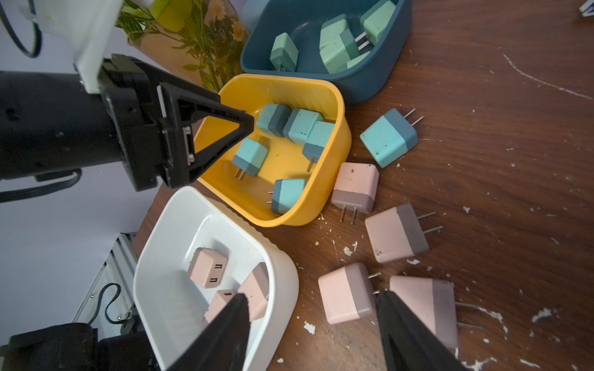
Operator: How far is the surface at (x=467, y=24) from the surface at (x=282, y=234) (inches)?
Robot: About 13.2 inches
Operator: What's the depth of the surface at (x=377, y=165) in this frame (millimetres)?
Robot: About 246 millimetres
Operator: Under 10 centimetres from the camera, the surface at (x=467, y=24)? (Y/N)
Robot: N
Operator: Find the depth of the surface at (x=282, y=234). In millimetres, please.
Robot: About 281 millimetres
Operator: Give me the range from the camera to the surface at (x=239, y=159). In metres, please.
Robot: About 0.329 metres
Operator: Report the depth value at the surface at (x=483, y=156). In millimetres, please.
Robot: About 198 millimetres
